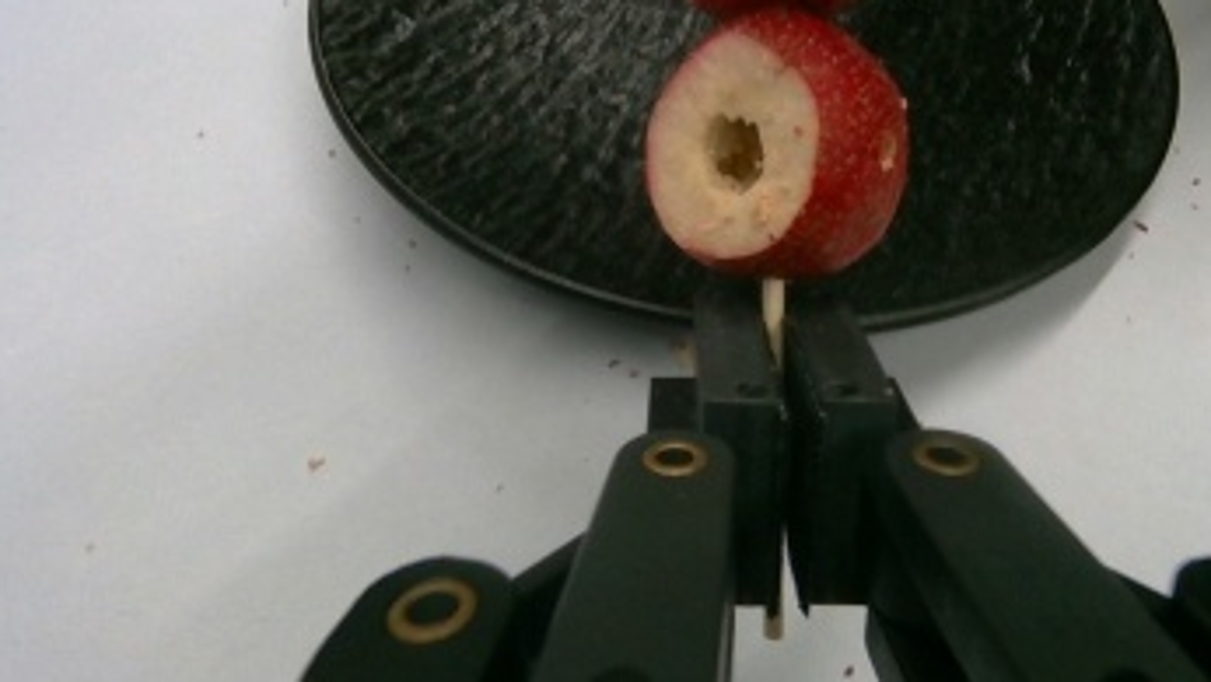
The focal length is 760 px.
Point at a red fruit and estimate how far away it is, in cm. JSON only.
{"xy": [778, 131], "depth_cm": 8.3}
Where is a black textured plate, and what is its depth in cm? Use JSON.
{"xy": [505, 22], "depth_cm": 18.7}
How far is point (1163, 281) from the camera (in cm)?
17.0
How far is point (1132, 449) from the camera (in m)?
0.147
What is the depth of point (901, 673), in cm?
6.8
